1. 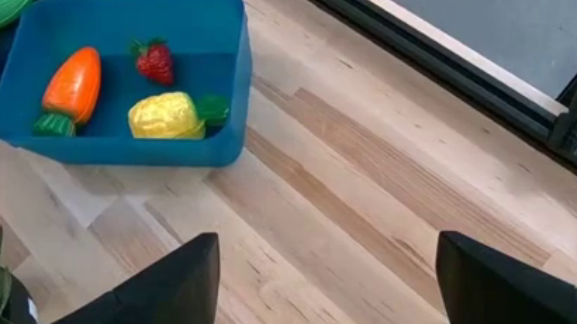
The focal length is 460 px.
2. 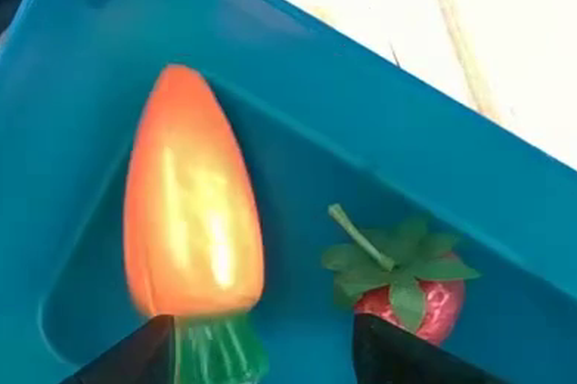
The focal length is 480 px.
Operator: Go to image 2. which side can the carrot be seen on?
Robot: Left.
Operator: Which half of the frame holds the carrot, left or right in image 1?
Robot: Left.
